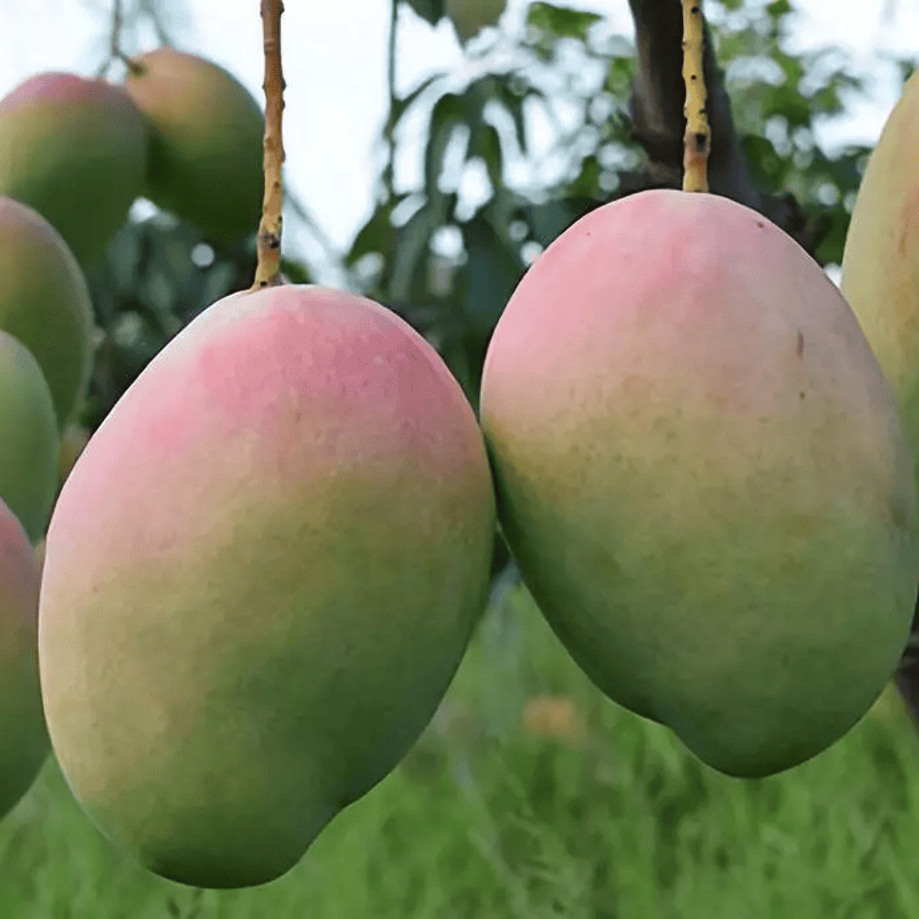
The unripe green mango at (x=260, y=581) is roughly 8.7 centimeters across.
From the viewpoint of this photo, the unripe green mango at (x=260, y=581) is 46.5 centimeters away.
